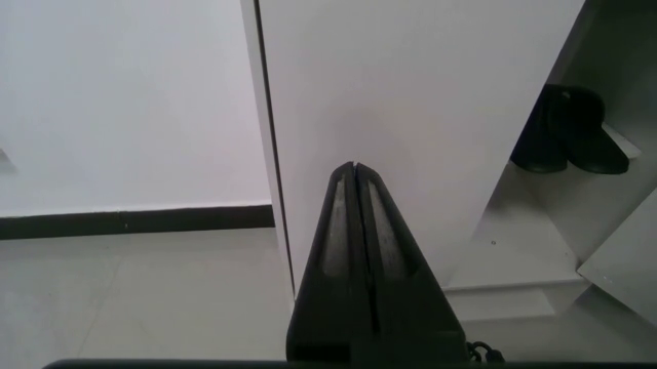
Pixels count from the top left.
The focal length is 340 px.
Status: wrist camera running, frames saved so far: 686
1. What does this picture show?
A dark gripper points toward a white cabinet standing on a pale floor, with black footwear on a shelf inside its open section at the right.
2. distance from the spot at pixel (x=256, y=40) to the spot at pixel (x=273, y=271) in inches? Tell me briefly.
20.0 inches or so.
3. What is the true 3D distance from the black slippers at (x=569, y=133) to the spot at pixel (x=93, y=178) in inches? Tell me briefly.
30.0 inches
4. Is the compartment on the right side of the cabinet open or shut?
Open
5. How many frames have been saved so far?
686 frames
